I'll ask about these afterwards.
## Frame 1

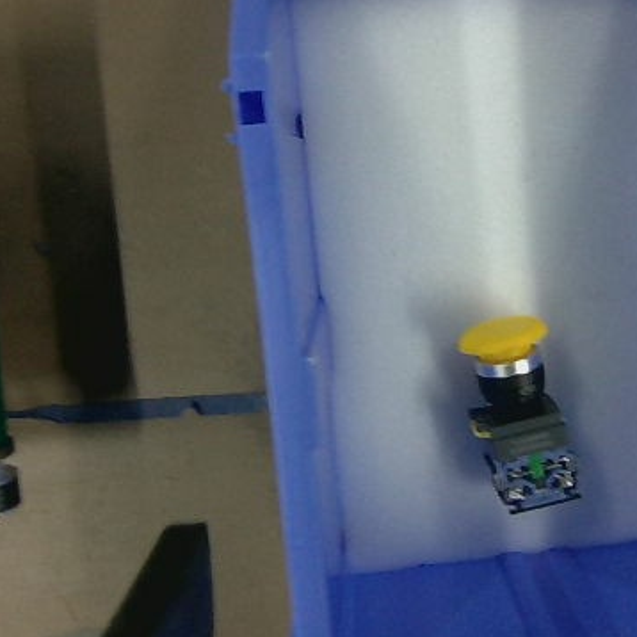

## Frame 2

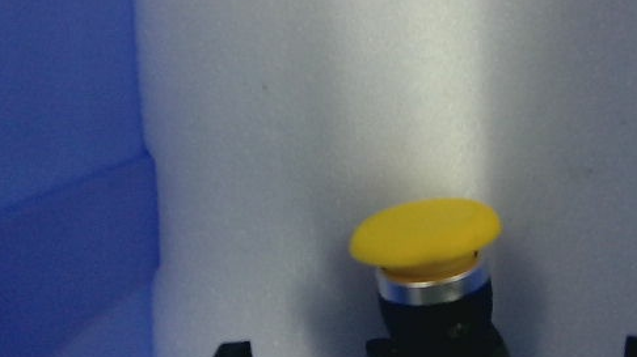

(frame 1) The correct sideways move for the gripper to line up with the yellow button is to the right.
